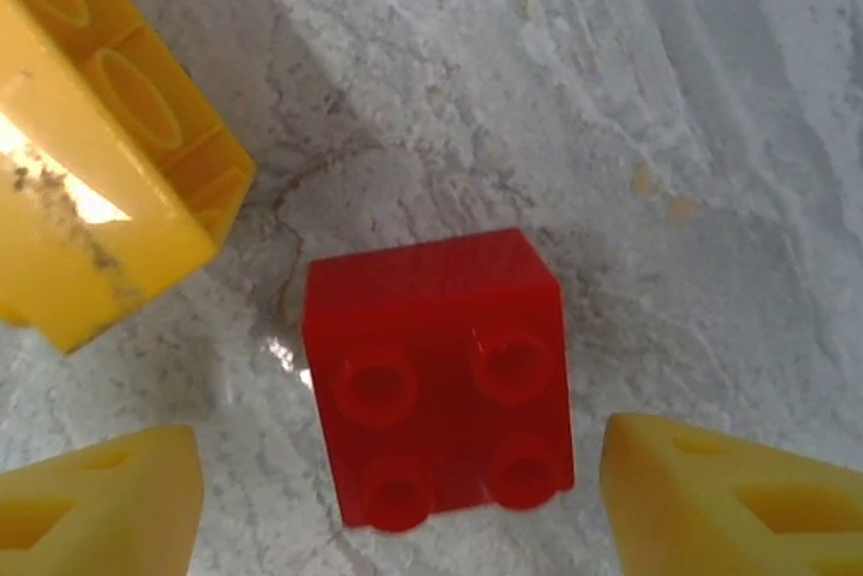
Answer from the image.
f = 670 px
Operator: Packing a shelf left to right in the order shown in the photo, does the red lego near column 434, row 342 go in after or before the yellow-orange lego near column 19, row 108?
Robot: after
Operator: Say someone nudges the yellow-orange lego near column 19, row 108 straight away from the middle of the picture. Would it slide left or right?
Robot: left
